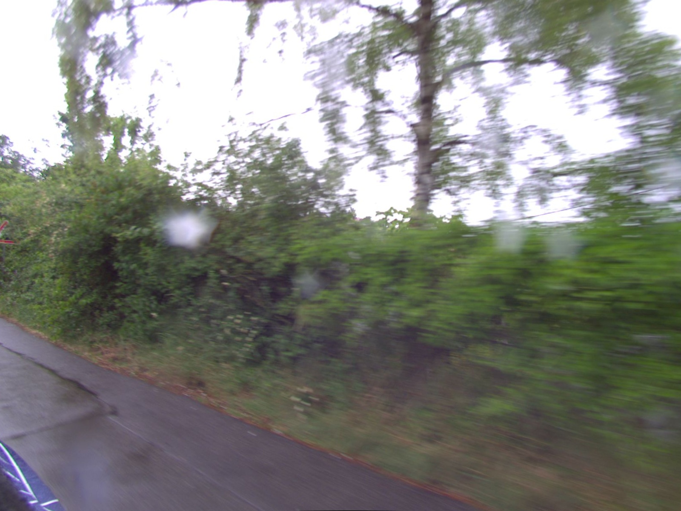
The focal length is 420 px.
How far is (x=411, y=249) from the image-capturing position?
3.48 metres

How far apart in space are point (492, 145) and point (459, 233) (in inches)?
68.9

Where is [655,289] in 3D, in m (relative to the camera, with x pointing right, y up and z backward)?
(1.62, -0.17, -2.15)

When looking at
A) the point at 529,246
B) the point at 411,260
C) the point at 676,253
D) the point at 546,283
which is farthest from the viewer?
the point at 411,260

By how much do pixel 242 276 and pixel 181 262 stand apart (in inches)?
57.3

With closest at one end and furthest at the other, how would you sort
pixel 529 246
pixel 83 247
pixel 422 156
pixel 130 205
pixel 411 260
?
1. pixel 529 246
2. pixel 411 260
3. pixel 422 156
4. pixel 130 205
5. pixel 83 247

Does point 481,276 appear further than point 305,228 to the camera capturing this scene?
No

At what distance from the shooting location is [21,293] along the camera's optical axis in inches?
494

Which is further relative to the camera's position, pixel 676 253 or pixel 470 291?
pixel 470 291

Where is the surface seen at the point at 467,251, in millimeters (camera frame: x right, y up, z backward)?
(959, 29, -3193)

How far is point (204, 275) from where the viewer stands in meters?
5.78

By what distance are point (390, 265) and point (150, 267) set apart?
4.82 m

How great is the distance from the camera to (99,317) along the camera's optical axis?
8.19 metres

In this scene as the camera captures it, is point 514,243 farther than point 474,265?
No

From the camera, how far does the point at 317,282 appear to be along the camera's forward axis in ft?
14.5

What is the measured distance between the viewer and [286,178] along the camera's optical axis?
17.0ft

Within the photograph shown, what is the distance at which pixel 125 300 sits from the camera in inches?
265

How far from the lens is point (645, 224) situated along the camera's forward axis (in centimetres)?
249

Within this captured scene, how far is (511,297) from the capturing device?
8.96 ft

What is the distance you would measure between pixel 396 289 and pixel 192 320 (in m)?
6.22

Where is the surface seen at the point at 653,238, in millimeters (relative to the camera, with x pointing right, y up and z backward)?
(1809, 98, -2405)

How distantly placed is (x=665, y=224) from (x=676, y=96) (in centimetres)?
81

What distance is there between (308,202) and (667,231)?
3.30 metres
